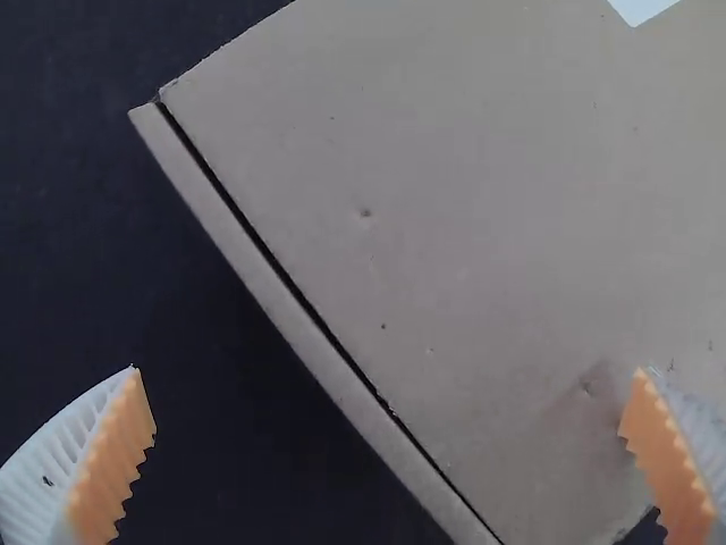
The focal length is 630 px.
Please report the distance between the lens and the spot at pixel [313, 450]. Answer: 19 cm.
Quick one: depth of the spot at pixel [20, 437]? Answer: 19 cm.
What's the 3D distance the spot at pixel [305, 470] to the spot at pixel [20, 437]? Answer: 11 cm.
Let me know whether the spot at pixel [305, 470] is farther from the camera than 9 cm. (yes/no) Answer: Yes.
